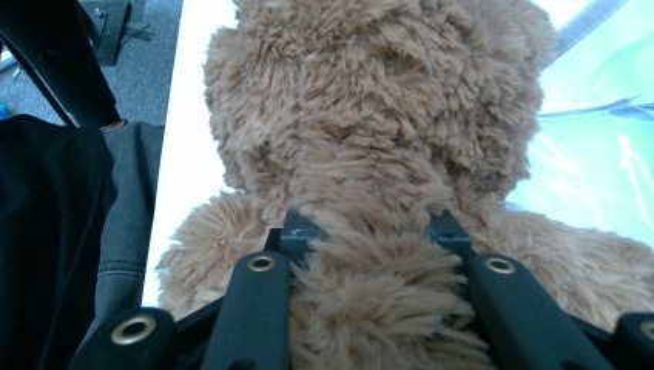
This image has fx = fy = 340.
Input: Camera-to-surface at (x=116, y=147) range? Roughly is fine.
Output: Around 323 mm.
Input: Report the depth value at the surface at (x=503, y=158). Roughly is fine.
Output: About 107 mm.
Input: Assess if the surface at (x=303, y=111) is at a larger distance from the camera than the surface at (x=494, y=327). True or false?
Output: true
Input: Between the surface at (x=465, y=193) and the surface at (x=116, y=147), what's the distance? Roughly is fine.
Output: Looks like 330 mm.
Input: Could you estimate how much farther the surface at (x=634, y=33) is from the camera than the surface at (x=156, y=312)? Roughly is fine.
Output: It's 200 mm deeper.
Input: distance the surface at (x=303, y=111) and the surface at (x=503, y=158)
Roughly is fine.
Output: Roughly 66 mm.
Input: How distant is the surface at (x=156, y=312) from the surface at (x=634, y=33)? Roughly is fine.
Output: Around 366 mm, point to point.
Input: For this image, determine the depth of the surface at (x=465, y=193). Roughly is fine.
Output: The depth is 111 mm.
